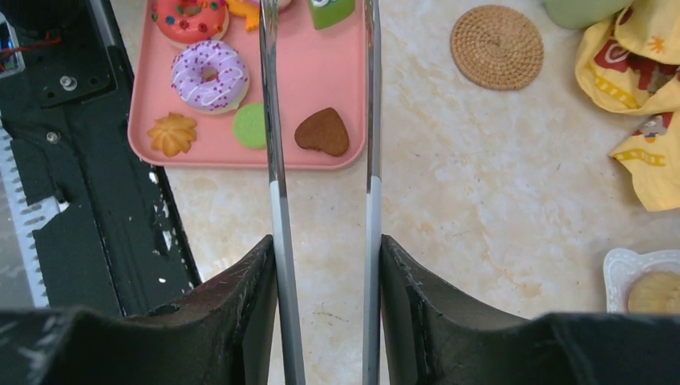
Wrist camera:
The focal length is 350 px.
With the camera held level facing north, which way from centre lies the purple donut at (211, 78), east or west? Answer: west
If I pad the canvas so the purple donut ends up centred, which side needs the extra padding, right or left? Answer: left
